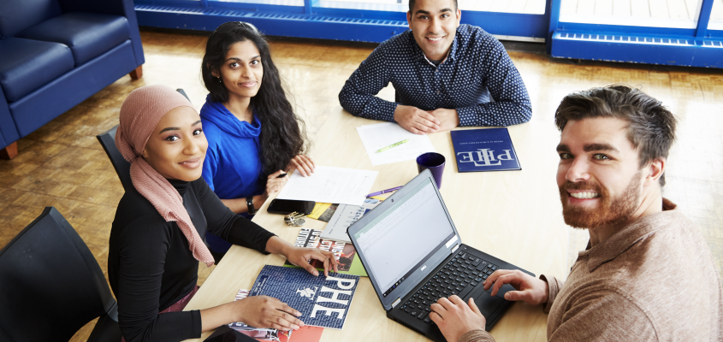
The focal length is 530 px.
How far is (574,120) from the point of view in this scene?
1.22 meters

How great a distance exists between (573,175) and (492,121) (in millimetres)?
972

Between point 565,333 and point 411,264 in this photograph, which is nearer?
point 565,333

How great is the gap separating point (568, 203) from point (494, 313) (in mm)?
326

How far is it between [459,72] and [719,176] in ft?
5.96

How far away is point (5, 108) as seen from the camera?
330cm

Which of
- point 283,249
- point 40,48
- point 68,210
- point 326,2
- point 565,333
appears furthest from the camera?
point 326,2

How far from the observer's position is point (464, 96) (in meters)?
2.35

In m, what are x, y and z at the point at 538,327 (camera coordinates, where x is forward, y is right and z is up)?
(1.27, 0.43, -0.38)

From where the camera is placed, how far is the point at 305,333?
1.28 meters

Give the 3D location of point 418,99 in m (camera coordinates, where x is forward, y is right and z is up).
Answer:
(2.42, 0.26, 0.33)

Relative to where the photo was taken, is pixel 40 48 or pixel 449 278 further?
pixel 40 48

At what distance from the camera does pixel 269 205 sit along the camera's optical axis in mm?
1764

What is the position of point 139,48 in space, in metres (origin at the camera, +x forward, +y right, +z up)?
(4.39, -1.85, 1.02)

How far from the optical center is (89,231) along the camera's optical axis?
9.19 feet

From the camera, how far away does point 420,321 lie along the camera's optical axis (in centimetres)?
128

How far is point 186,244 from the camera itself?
58.8 inches

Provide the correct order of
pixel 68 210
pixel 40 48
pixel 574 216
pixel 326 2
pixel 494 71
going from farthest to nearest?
pixel 326 2
pixel 40 48
pixel 68 210
pixel 494 71
pixel 574 216

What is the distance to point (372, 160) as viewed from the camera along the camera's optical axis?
1.95 metres

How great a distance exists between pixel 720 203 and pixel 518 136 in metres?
1.51

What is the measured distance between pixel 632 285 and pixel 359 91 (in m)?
1.62

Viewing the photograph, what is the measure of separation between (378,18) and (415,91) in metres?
2.70

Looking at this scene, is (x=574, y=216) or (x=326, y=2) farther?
(x=326, y=2)
